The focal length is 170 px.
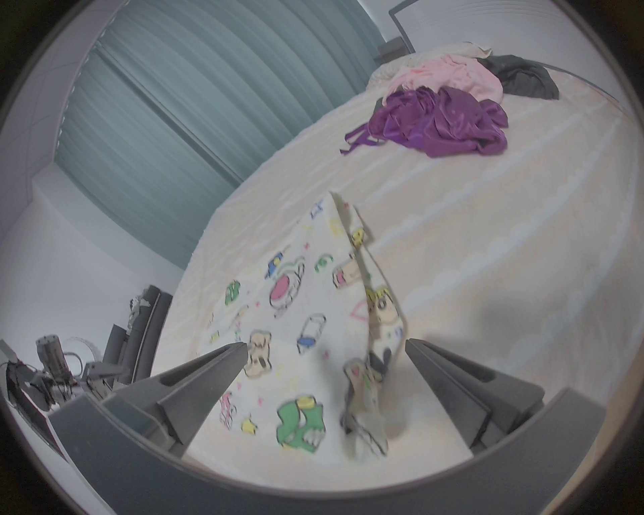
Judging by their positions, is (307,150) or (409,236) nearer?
(409,236)

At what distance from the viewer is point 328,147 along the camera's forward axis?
47.7 centimetres

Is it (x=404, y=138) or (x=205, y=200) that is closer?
(x=404, y=138)

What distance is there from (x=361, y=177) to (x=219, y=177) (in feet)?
5.236

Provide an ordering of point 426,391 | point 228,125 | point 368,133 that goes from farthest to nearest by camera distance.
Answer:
1. point 228,125
2. point 368,133
3. point 426,391

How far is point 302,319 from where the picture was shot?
15.7cm

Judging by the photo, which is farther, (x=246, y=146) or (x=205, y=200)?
(x=205, y=200)

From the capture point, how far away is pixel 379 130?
0.308 m

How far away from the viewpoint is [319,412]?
9.6 cm

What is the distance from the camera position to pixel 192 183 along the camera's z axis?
1337mm

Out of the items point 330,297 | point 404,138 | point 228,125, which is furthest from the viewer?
point 228,125

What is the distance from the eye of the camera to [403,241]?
17.0cm

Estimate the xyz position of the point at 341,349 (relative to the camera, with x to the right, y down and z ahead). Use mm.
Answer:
(16, 68, 121)

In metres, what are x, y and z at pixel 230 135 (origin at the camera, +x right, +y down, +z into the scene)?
(-0.742, -1.003, 1.141)

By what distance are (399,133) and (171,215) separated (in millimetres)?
2170

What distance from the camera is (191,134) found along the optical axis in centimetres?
104.2

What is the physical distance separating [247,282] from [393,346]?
22.7 centimetres

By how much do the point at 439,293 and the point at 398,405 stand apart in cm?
9.1

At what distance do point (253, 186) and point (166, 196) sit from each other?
1366 millimetres

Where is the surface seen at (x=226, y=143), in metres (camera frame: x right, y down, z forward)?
(-0.789, -0.957, 1.176)

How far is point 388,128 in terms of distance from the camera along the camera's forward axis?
28.6 centimetres

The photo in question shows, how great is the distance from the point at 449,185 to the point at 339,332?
0.203m
